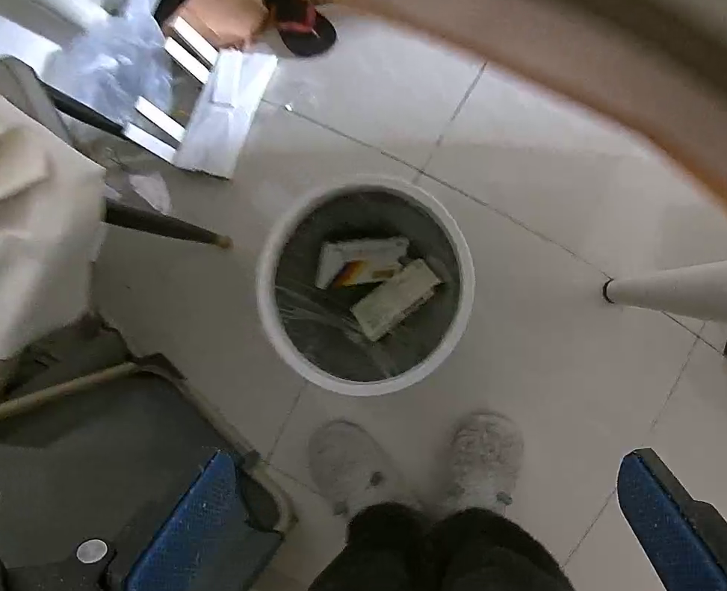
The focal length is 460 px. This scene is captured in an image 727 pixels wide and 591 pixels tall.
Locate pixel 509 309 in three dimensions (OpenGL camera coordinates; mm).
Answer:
(238, -22, -730)

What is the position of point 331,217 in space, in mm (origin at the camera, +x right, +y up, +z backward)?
(-42, 99, -582)

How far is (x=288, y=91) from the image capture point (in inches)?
31.92

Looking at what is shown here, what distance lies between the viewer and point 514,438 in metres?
0.703

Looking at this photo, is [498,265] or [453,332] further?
[498,265]

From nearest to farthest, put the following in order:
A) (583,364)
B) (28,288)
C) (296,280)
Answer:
(28,288)
(296,280)
(583,364)

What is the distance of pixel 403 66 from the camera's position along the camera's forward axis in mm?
773

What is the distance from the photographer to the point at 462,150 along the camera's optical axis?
75.0 centimetres

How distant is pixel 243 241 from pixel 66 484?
1.672 feet

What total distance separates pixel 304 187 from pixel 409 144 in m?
0.198

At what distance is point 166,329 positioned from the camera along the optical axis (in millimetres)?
842

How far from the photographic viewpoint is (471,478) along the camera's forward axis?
0.660 m

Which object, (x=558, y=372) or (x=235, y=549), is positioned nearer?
(x=235, y=549)

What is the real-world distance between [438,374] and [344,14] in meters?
0.713

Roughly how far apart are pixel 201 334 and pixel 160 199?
0.282 metres

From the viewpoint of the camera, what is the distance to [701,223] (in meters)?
0.666

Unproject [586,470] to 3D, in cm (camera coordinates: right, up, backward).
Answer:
(38.2, -30.5, -69.5)

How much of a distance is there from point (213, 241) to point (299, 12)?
0.474 m

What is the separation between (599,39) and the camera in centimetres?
9.3

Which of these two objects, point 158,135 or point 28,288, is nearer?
point 28,288

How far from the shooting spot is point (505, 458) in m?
0.679

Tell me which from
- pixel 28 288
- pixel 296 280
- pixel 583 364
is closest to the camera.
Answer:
pixel 28 288

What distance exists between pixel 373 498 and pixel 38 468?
50.1cm
